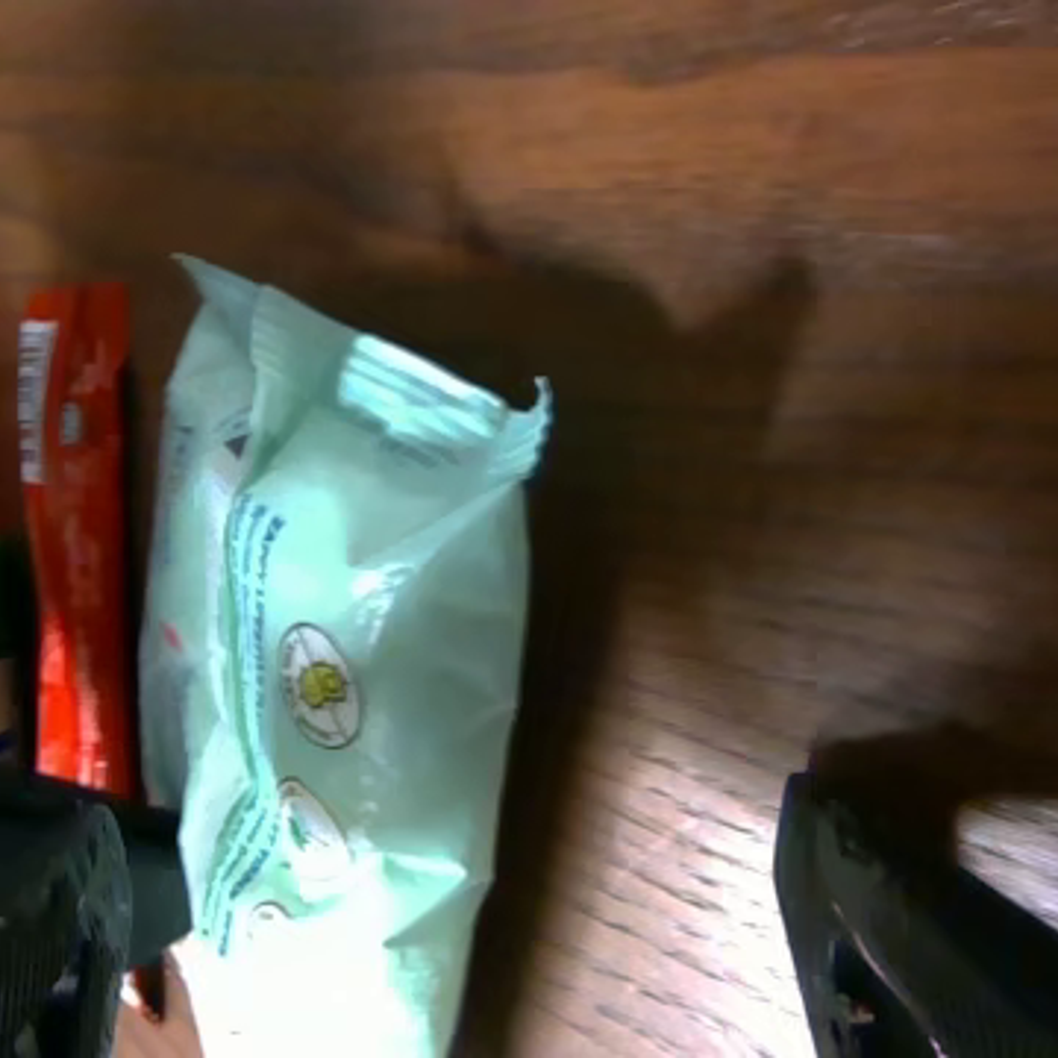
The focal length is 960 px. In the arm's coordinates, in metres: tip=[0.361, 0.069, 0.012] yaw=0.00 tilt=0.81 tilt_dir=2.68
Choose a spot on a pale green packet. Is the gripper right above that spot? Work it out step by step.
Pale green packet: at (354, 686)
Where the gripper would land: (587, 799)
Gap right in the image ≈ -0.018 m
Gap up in the image ≈ 0.015 m
Image right, in the arm's axes = (cos(yaw), sin(yaw)) = (cos(0.00), sin(0.00)) = (1.000, 0.000)
Image up, in the arm's axes = (-sin(yaw), cos(yaw)) = (0.000, 1.000)
Move = gap right × image right + gap up × image up = -0.018 × (1.000, 0.000) + 0.015 × (0.000, 1.000) = (-0.018, 0.015) m
New position = tip + move = (0.361, 0.069) + (-0.018, 0.015) = (0.343, 0.084) m
Length of the move = √((-0.018)² + 0.015²) = 0.023 m
Lined up (within 0.02 m)? 0.023 ≥ 0.02, so no
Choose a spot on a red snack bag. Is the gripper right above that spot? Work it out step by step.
Red snack bag: at (72, 357)
Where the gripper would land: (587, 799)
Gap right in the image ≈ -0.112 m
Gap up in the image ≈ 0.058 m
Image right, in the arm's axes = (cos(yaw), sin(yaw)) = (cos(0.00), sin(0.00)) = (1.000, 0.000)
Image up, in the arm's axes = (-sin(yaw), cos(yaw)) = (0.000, 1.000)
Move = gap right × image right + gap up × image up = -0.112 × (1.000, 0.000) + 0.058 × (0.000, 1.000) = (-0.112, 0.058) m
New position = tip + move = (0.361, 0.069) + (-0.112, 0.058) = (0.249, 0.127) m
Length of the move = √((-0.112)² + 0.058²) = 0.126 m
Lined up (within 0.02 m)? 0.126 ≥ 0.02, so no
